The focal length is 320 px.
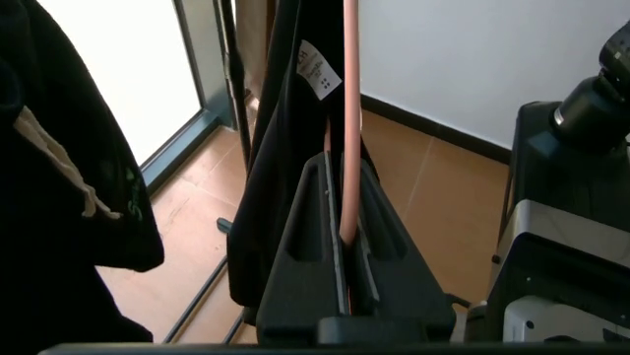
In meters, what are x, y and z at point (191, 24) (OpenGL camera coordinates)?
(-0.454, 0.578, -1.197)

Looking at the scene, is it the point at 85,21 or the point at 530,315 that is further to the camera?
the point at 85,21

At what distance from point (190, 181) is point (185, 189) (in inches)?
1.68

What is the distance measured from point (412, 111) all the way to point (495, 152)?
430 millimetres

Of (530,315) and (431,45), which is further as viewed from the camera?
(431,45)

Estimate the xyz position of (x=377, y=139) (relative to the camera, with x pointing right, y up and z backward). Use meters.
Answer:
(0.319, 0.185, -1.557)

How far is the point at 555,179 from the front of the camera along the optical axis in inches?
16.30

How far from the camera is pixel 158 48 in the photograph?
1.207m

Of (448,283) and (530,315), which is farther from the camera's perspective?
(448,283)

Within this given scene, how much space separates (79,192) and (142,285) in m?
0.961

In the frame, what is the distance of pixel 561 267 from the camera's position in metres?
0.365

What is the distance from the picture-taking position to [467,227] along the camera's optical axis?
1.307 meters

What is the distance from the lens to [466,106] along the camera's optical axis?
1.416m

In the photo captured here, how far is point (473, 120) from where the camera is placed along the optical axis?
1449mm

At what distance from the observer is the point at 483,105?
1.374 meters

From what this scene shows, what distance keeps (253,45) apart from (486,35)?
2.996 ft

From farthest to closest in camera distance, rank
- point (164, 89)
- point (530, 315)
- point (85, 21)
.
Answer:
1. point (164, 89)
2. point (85, 21)
3. point (530, 315)

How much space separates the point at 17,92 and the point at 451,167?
152.2 centimetres

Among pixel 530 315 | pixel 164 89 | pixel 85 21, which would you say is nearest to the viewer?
pixel 530 315

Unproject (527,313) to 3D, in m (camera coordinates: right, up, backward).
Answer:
(0.230, -0.145, -0.337)

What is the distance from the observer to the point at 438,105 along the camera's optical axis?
146.8 centimetres

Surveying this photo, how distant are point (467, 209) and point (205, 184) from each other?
113.0 cm

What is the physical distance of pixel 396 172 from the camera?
1451 mm
